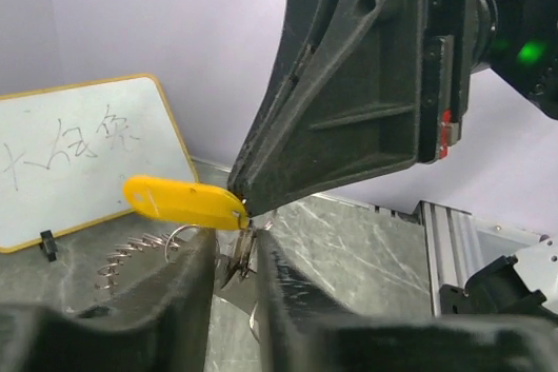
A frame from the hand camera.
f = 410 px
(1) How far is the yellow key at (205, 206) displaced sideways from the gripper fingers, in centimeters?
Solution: 1.7 cm left
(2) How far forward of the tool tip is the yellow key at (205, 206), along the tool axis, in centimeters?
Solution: 0.5 cm
